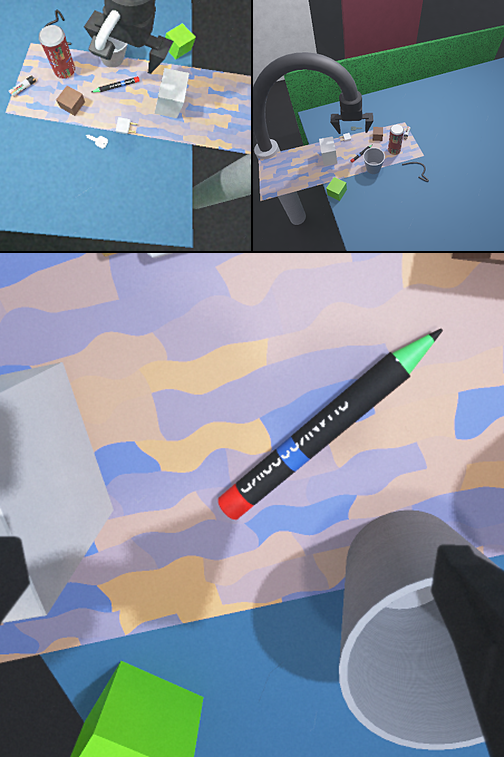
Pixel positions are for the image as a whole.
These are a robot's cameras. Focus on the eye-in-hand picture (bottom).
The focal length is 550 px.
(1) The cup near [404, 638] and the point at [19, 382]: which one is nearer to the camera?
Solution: That would be the point at [19, 382].
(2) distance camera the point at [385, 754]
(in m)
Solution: Estimated at 0.326 meters.
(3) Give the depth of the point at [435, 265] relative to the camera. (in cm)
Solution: Close to 21.7 centimeters.
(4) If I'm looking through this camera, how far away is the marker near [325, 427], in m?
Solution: It's 0.232 meters away.
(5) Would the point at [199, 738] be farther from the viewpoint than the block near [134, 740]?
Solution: yep
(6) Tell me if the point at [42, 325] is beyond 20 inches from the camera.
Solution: nope
